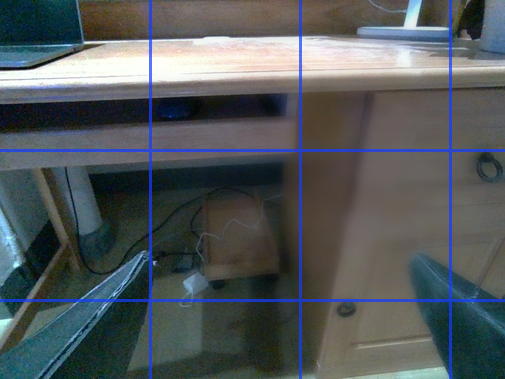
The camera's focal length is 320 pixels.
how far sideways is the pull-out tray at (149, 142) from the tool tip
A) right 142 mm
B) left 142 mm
B
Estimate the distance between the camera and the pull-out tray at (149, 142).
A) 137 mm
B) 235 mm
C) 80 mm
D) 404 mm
D
